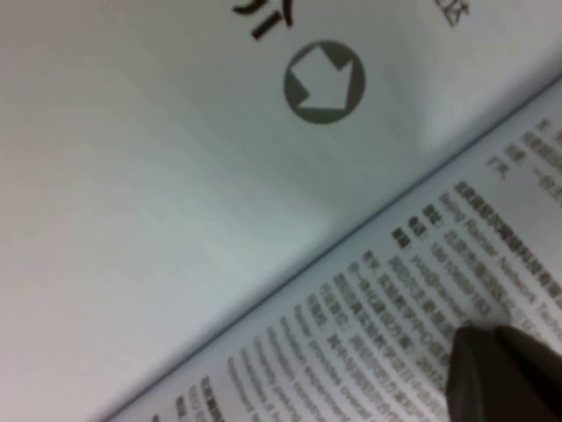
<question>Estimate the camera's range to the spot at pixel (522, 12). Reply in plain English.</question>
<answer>As far as I can tell, the spot at pixel (522, 12) is 12.9 centimeters from the camera.</answer>
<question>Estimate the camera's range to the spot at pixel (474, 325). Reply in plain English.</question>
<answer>As far as I can tell, the spot at pixel (474, 325) is 11.7 centimeters from the camera.</answer>
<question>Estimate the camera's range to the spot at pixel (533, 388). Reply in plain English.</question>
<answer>As far as I can tell, the spot at pixel (533, 388) is 9.0 centimeters from the camera.</answer>
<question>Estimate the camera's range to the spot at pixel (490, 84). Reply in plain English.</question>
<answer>As far as I can tell, the spot at pixel (490, 84) is 13.1 centimeters from the camera.</answer>
